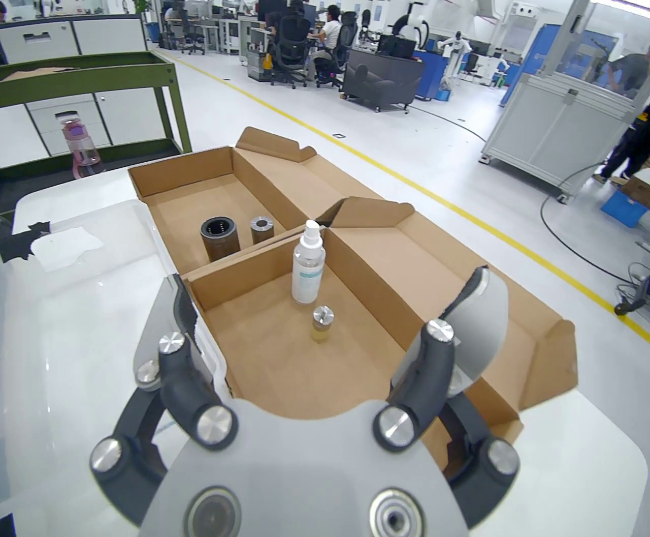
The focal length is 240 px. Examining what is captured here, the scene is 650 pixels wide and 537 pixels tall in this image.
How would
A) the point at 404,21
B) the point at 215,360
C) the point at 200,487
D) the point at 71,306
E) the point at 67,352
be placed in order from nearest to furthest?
the point at 200,487, the point at 215,360, the point at 67,352, the point at 71,306, the point at 404,21

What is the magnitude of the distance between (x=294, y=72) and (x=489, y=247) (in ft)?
13.972

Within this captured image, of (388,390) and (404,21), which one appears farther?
(404,21)

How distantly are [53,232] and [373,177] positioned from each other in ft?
6.336

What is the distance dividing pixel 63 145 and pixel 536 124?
375.0cm

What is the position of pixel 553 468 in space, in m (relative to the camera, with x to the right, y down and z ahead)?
(0.279, 0.247, 0.248)

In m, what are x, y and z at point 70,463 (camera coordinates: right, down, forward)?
(-0.250, 0.207, 0.215)

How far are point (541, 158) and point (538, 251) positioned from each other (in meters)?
1.281

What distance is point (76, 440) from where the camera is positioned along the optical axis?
0.229m

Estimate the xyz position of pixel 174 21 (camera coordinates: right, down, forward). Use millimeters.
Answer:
(-2901, -4820, 4522)

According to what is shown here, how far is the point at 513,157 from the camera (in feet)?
7.646

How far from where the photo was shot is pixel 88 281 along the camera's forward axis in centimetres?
35.5

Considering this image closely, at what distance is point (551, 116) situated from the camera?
199.4 cm

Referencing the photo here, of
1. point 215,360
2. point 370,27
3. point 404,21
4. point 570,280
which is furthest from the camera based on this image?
point 370,27

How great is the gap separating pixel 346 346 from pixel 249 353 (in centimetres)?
12.7

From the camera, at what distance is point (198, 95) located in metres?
2.948

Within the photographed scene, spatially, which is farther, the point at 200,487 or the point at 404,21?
the point at 404,21

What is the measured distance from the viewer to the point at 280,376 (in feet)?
0.960

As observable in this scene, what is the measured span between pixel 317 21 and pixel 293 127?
2687mm

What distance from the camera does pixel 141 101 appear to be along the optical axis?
1.601 metres

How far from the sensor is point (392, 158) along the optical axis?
229.1cm

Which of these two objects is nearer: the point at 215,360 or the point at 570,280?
the point at 215,360

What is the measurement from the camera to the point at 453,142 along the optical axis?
115.43 inches
